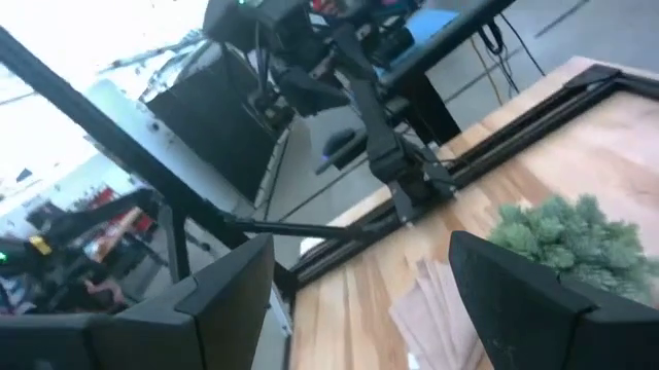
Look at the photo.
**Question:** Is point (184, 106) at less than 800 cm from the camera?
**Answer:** Yep.

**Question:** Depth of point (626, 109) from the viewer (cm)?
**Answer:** About 51.4 cm from the camera.

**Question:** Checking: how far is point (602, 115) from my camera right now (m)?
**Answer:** It's roughly 0.536 m from the lens.

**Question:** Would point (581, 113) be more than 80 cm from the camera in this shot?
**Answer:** Nope.

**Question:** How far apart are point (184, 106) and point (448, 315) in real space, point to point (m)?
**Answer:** Looks like 4.576 m.

